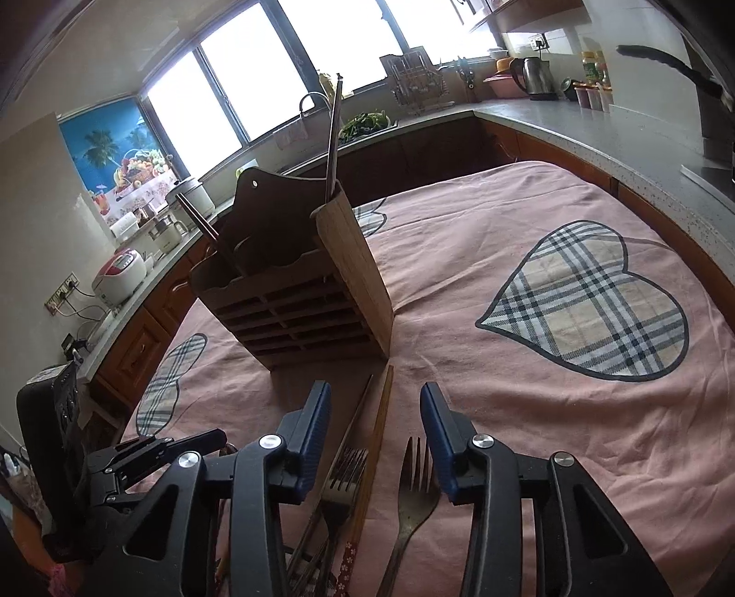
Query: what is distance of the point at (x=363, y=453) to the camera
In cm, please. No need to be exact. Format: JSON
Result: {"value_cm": 18}
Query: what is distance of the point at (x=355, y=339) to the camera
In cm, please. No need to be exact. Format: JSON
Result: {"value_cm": 23}
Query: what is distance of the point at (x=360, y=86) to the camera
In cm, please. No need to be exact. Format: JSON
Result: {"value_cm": 135}
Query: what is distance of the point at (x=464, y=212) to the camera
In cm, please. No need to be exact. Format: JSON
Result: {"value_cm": 37}
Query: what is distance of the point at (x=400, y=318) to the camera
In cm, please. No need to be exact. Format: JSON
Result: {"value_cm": 27}
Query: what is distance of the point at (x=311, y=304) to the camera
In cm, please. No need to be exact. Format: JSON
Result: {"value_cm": 21}
